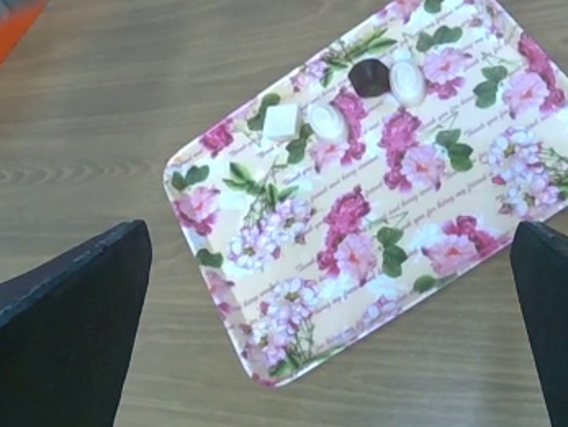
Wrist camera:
<question>the depth at the pink-flowered tray at pixel <485, 202> (millimeters)? Tell me briefly.</question>
<answer>432 mm, roughly.</answer>
<question>For this image, is the camera closer to the spot at <285, 206> or not, when compared with the spot at <524, 421>? Yes or no?</question>
<answer>No</answer>
<question>How far is the spot at <459, 116> from where the picture was taken (millimeters)? Tell me briefly.</question>
<answer>Estimated at 458 mm.</answer>
<question>How distant is the spot at <503, 7> from the pink-flowered tray at pixel <485, 202> (millimeters)? Tell me briefly.</question>
<answer>That's roughly 160 mm.</answer>
<question>From the spot at <459, 116>, how far is the spot at <306, 82> (millimeters)? Tell me briefly.</question>
<answer>That's roughly 131 mm.</answer>
<question>When you look at this picture and think about how far things are from the camera, which would you say is nearer, the spot at <503, 7> or the spot at <58, 350>? Tell me briefly.</question>
<answer>The spot at <58, 350> is nearer the lens.</answer>
<question>Looking at this photo, what's the depth of the spot at <406, 166> (millimeters)? Tell me briefly.</question>
<answer>It's 462 mm away.</answer>
